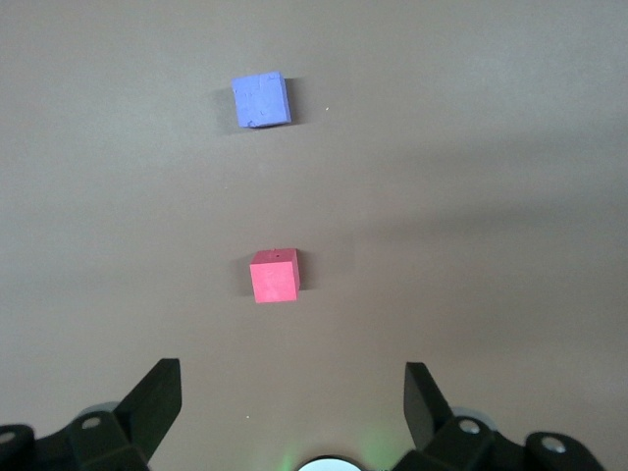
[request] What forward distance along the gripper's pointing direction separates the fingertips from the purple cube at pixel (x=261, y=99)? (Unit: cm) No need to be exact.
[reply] 32
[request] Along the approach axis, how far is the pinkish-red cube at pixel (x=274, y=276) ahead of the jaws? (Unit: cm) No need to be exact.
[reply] 37
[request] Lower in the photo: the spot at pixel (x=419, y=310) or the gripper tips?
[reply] the gripper tips
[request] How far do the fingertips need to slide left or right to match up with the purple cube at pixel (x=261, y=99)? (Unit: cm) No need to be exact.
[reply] left by 6
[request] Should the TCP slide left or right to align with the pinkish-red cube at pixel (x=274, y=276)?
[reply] left
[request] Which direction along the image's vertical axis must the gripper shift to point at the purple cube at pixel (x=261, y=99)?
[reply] up
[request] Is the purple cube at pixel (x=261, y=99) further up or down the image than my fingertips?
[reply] up
